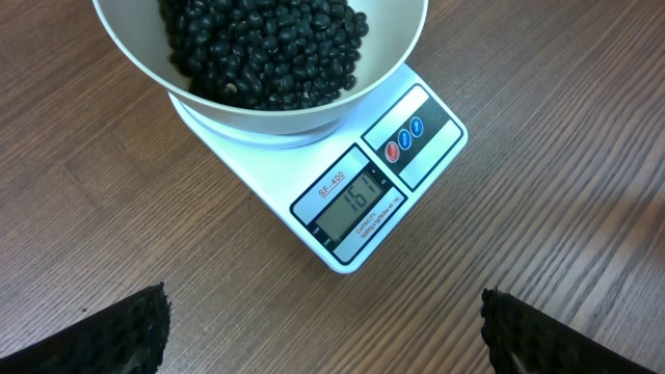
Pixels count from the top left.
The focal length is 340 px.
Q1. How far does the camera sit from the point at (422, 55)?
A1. 29.6 centimetres

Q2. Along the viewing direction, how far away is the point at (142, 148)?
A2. 24.0 centimetres

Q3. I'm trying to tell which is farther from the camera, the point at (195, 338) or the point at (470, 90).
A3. The point at (470, 90)

